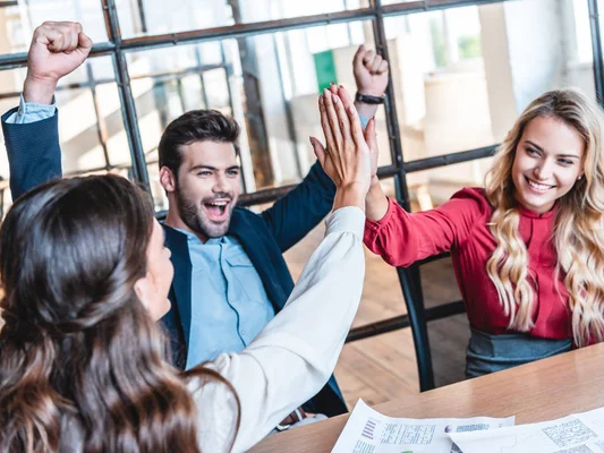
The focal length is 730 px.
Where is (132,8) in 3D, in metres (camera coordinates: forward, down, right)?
(1.99, -0.59, -0.46)

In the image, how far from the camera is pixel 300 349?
40.8 inches

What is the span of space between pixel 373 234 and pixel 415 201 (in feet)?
1.94

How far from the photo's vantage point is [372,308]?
7.68 ft

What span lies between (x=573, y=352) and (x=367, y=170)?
64 centimetres

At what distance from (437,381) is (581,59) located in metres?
1.25

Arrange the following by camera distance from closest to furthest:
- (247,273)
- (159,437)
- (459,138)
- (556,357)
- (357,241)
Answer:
(159,437) < (357,241) < (556,357) < (247,273) < (459,138)

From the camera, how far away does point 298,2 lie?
214 centimetres

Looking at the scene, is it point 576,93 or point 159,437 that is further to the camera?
point 576,93

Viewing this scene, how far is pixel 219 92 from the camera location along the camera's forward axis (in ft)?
7.03

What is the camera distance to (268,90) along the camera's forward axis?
7.14ft

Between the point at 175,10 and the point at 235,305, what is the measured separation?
0.84 m

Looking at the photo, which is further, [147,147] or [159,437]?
[147,147]

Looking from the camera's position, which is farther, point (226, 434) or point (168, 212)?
point (168, 212)

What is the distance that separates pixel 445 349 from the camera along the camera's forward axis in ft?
6.60

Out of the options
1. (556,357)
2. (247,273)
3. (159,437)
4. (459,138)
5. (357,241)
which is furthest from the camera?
(459,138)

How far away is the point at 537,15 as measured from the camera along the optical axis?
2.41m

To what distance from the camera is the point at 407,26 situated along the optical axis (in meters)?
2.25

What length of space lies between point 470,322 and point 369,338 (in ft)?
1.40

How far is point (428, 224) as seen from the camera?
6.16ft

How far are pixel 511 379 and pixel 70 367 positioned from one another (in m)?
0.85

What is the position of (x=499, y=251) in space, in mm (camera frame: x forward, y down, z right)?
(1899, 67, 515)

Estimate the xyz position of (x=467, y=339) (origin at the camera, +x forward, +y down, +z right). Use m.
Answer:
(2.04, 0.32, 0.46)
